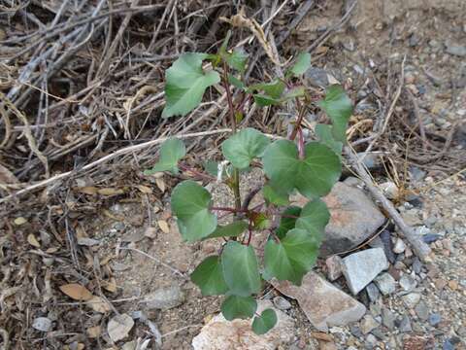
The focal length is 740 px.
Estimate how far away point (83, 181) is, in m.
0.796
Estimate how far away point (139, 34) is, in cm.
90.3
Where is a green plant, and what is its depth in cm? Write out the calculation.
Position in the image: (277, 187)
Edge pixels: (227, 38), (259, 332)
Span in the image = sqrt((259 - 227)**2 + (332 - 38)**2) = 296 px
Actual span ~ 21.9 cm
Distance = focal length * actual span / span in the image = 740 * 21.9 / 296 = 54.7 cm
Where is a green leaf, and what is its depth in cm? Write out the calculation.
Position in the image: (303, 169)
Edge pixels: (262, 158), (339, 176)
Span in the image = sqrt((339 - 262)**2 + (176 - 158)**2) = 79 px
Actual span ~ 5.5 cm
Distance = focal length * actual span / span in the image = 740 * 5.5 / 79 = 51.5 cm
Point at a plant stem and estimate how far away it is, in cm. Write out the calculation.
Position in the image: (234, 130)
Edge pixels: (224, 62), (238, 208)
Span in the image = sqrt((238 - 224)**2 + (208 - 62)**2) = 147 px
Actual span ~ 11.8 cm
Distance = focal length * actual span / span in the image = 740 * 11.8 / 147 = 59.4 cm
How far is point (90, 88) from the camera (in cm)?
85.7
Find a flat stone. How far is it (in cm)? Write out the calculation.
Position in the image: (322, 301)
Edge pixels: (272, 280), (359, 318)
Span in the image = sqrt((359 - 272)**2 + (318 - 280)**2) = 95 px
Actual span ~ 8.7 cm
Distance = focal length * actual span / span in the image = 740 * 8.7 / 95 = 67.8 cm
